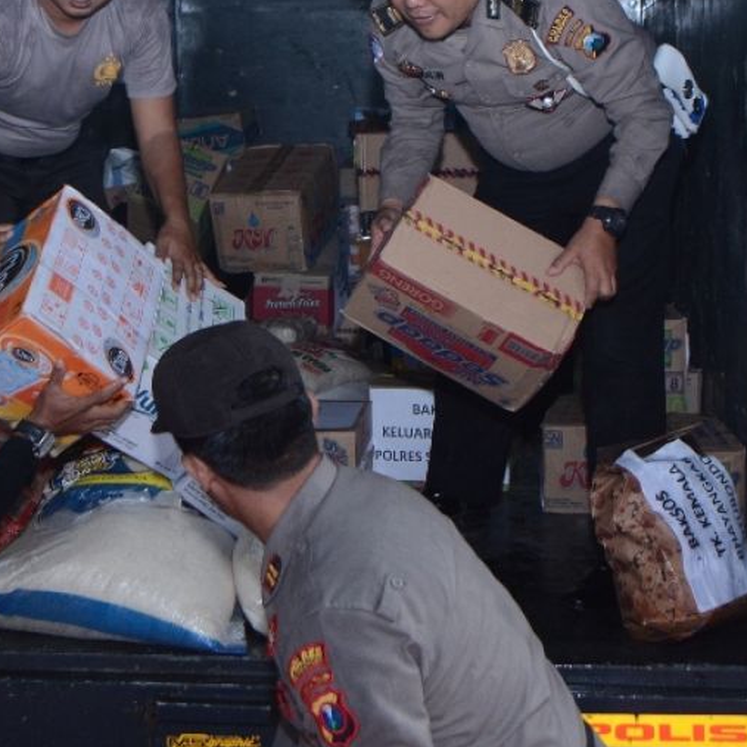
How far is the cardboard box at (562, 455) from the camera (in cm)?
390.2
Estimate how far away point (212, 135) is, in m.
6.17
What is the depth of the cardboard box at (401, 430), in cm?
411.7
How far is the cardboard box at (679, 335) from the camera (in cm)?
435.2
